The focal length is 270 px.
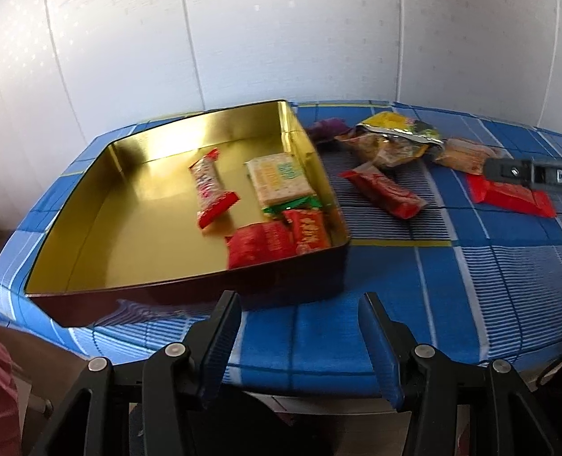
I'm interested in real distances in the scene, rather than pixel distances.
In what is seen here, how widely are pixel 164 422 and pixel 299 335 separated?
0.131m

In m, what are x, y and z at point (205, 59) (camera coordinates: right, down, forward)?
(-0.151, -0.322, 0.442)

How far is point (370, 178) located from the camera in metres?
0.251

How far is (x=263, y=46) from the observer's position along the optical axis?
42.0 cm

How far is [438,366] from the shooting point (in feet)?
0.203

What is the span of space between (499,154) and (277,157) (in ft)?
0.919

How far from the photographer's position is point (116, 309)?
0.164m

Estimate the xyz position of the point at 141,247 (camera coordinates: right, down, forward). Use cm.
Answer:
(-13.8, 2.0, 24.7)

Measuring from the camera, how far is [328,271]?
16.4 centimetres

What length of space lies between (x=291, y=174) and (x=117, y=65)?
1.686 feet

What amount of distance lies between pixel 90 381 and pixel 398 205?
9.51 inches

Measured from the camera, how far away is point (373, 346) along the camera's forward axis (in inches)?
3.43

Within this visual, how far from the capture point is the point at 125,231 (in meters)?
0.268

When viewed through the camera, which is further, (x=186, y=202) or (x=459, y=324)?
(x=186, y=202)

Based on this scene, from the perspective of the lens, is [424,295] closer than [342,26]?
Yes

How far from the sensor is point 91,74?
452mm

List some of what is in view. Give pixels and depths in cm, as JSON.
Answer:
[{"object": "long red-and-white bar", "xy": [211, 192], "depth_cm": 24.5}, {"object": "blue checked tablecloth", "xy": [501, 270], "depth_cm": 17.4}, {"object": "pale cracker pack", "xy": [281, 177], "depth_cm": 26.1}]

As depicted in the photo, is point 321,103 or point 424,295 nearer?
point 424,295
